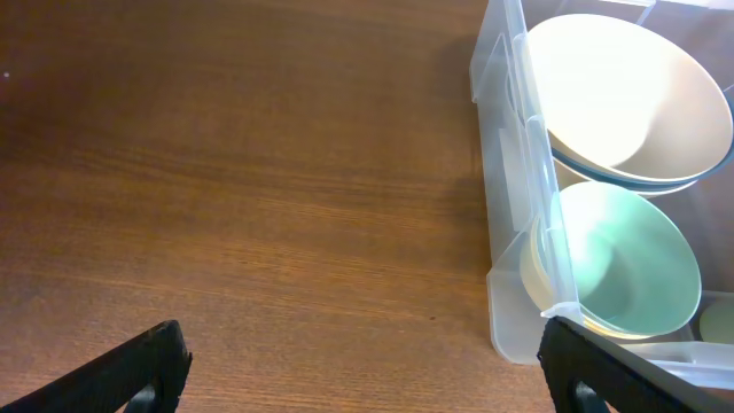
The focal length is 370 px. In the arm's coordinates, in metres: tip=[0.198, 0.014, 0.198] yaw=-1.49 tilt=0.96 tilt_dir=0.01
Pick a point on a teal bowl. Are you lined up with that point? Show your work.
Teal bowl: at (631, 258)
Spot straight below the gripper: (339, 384)
Gap right in the picture ≈ 0.242 m
Gap up in the picture ≈ 0.096 m
Picture right, in the arm's axes = (cos(yaw), sin(yaw)) = (cos(-1.49), sin(-1.49)) = (0.081, -0.997)
Picture up, in the arm's axes = (-sin(yaw), cos(yaw)) = (0.997, 0.081)
Move = gap right * picture right + gap up * picture up = 0.242 * (0.081, -0.997) + 0.096 * (0.997, 0.081) = (0.115, -0.233) m
Goal = tip + move = (0.198, 0.014) + (0.115, -0.233) = (0.313, -0.219) m
Distance to move = sqrt(0.115^2 + (-0.233)^2) = 0.260 m
Lined up (within 0.02 m)? 0.260 >= 0.02, so no
